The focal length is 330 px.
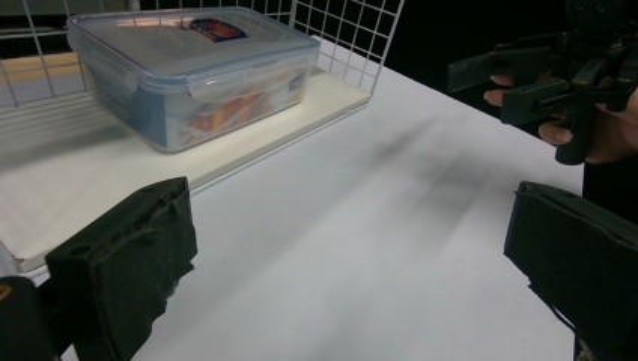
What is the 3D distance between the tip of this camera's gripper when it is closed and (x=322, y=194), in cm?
17.0

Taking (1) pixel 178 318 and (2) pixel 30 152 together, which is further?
(2) pixel 30 152

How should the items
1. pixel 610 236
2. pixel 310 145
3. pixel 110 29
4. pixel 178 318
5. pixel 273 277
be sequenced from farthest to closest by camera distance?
pixel 310 145 → pixel 110 29 → pixel 273 277 → pixel 178 318 → pixel 610 236

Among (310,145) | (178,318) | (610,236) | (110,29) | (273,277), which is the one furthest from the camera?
(310,145)

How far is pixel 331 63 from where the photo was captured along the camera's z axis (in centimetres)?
52.1

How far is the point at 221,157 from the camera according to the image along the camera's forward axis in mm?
273

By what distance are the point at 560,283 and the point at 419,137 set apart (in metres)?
0.346

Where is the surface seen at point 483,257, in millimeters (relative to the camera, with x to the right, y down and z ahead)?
(135, 63, 267)

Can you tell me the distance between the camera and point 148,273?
0.064 m

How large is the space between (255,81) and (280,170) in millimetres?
80

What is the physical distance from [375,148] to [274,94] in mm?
125

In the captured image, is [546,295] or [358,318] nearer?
[546,295]

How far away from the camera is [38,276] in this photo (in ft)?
0.579

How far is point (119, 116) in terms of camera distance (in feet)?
0.891

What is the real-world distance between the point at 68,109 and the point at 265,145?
0.171m

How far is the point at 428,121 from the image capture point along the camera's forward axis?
45.1 centimetres

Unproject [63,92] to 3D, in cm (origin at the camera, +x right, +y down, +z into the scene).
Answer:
(-23.3, -8.1, 29.6)

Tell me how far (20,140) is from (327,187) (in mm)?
236

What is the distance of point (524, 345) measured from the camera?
212mm

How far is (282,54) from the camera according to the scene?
0.960 ft

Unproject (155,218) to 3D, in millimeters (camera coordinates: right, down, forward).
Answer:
(-33, 8, 66)

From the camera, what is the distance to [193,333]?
0.571ft

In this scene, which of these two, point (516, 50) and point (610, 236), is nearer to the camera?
point (610, 236)

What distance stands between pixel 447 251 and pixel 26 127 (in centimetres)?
34.4

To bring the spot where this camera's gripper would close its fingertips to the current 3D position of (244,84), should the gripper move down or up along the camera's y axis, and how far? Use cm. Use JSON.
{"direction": "up", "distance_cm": 8.7}

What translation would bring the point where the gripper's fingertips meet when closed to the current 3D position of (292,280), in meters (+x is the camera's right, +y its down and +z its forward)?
(-0.027, 0.057, 0.098)

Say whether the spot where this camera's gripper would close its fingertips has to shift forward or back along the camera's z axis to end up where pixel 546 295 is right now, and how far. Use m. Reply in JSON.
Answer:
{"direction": "back", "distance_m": 0.034}
